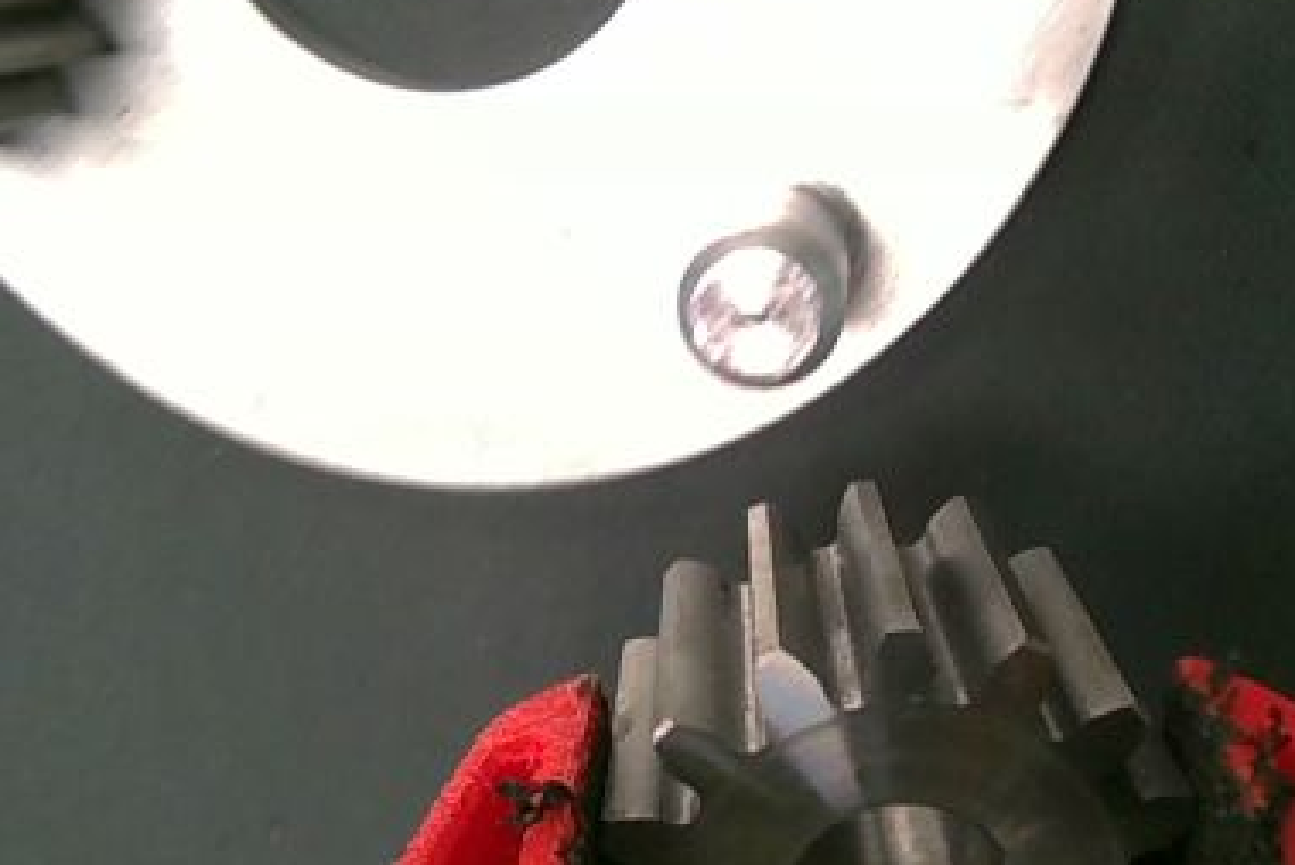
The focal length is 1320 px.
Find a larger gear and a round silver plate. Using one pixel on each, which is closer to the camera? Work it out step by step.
Larger gear: pixel (893, 781), depth ~ 8.4 cm
Round silver plate: pixel (387, 282), depth ~ 14.0 cm
Depths: 8.4 < 14.0
Closer: larger gear
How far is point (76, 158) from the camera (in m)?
0.138
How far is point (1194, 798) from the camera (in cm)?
8.5
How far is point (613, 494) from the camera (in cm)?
15.0
